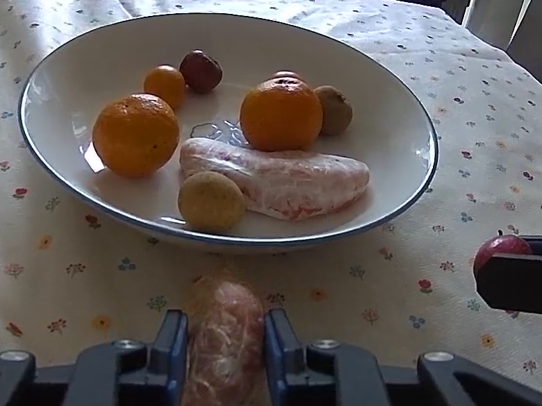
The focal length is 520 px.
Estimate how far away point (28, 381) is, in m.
0.083
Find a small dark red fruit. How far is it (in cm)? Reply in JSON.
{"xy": [513, 245], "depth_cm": 15.9}
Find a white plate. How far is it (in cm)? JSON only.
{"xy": [101, 66], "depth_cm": 28.1}
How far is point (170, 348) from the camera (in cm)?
10.8
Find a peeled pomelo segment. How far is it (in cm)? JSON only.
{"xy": [294, 185], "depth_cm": 22.1}
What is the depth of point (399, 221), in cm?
24.9
